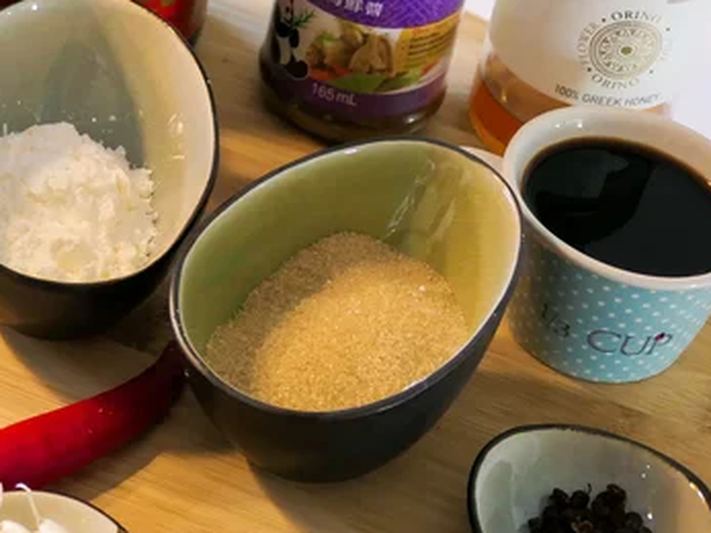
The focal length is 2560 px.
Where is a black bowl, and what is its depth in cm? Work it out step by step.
Pixel: (314, 210)
Edges: (224, 431), (470, 156)
Size in pixels = √((470 - 224)² + (431 - 156)²) = 369 px
Physical size ≈ 9.1 cm
Depth = focal length × physical size / size in pixels = 2560 × 9.1 / 369 = 63.1 cm
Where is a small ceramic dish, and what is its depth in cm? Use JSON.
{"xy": [101, 103], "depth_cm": 68.2}
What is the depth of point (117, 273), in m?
0.630
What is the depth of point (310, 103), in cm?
70.5
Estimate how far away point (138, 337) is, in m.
0.652
